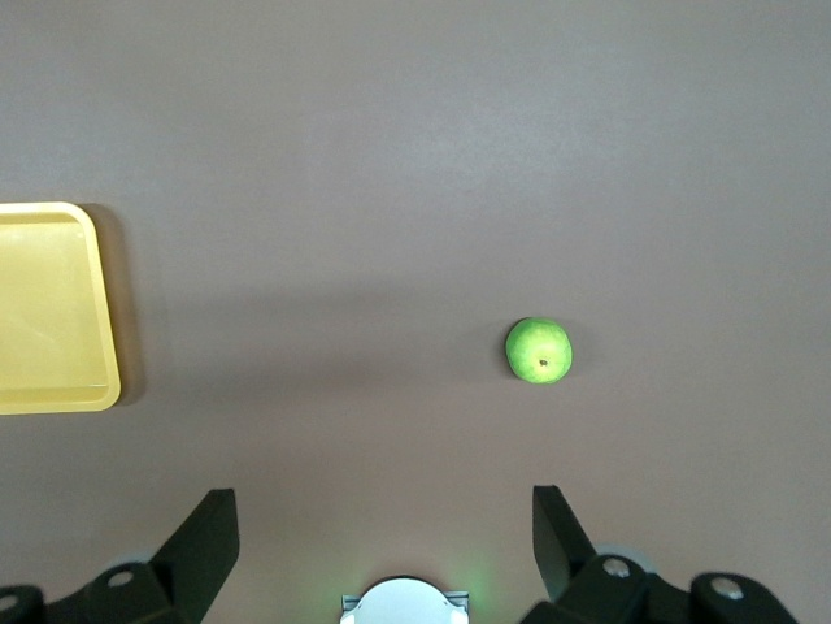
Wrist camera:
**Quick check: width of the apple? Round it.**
3 in

